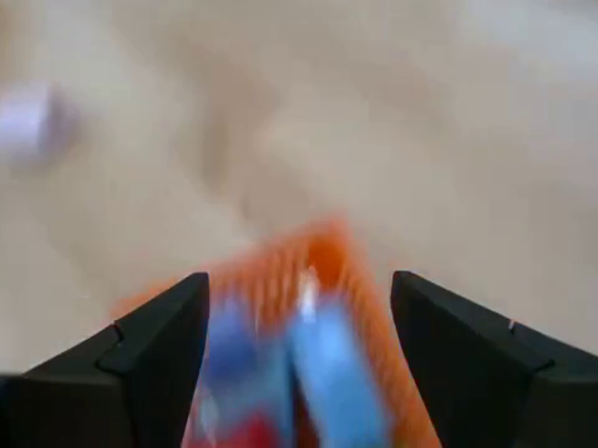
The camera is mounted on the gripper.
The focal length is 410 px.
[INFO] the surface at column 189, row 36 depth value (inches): 12.1
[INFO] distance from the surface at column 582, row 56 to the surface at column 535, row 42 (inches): 1.1
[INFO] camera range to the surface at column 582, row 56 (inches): 10.0
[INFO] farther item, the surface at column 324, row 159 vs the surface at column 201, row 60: surface at column 201, row 60
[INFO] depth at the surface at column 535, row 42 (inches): 10.4
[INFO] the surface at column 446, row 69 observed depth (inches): 10.4
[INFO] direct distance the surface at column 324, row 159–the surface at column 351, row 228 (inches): 1.9
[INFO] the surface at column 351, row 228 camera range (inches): 9.1
